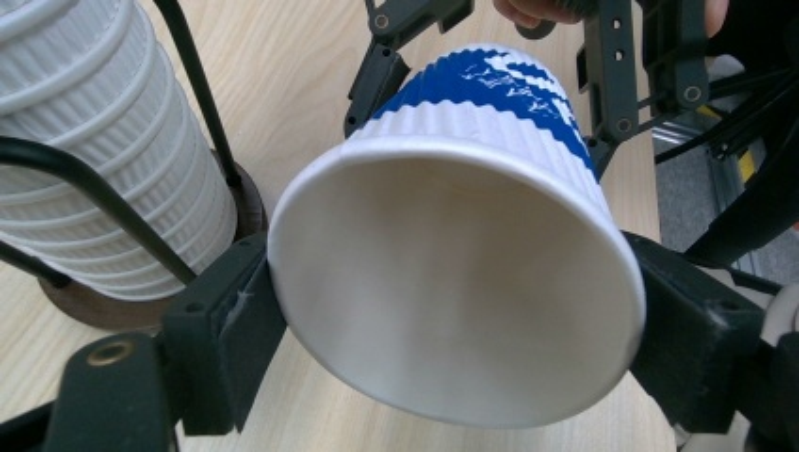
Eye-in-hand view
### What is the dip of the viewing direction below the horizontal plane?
60°

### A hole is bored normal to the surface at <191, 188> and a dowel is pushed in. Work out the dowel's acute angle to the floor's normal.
90°

